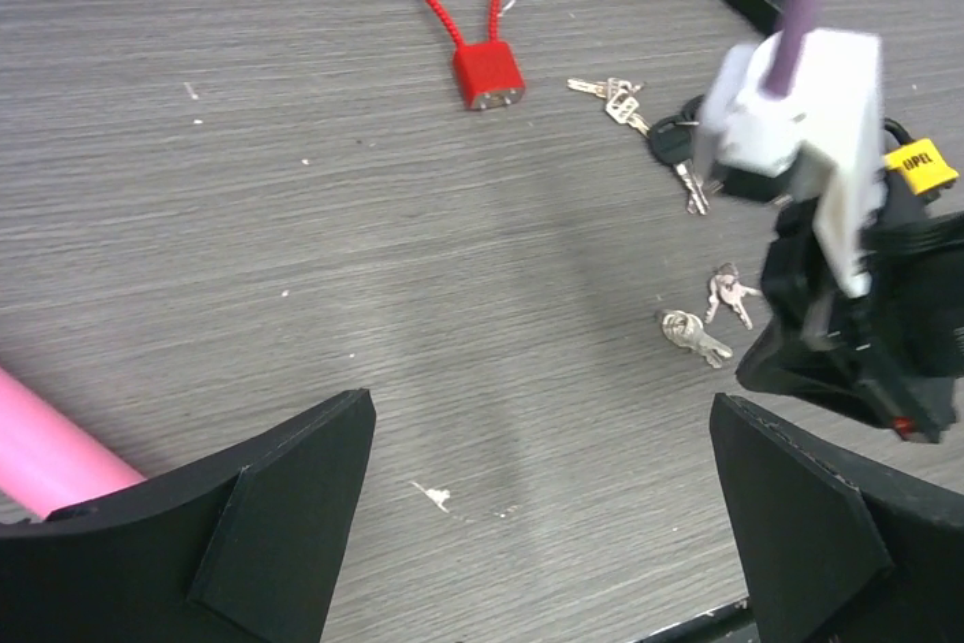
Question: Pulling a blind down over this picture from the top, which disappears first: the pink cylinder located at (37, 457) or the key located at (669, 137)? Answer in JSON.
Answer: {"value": "the key"}

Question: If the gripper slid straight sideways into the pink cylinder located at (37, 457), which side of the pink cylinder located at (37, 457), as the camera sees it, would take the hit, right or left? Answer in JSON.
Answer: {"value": "right"}

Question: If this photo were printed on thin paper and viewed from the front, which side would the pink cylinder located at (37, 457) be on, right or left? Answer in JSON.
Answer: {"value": "left"}

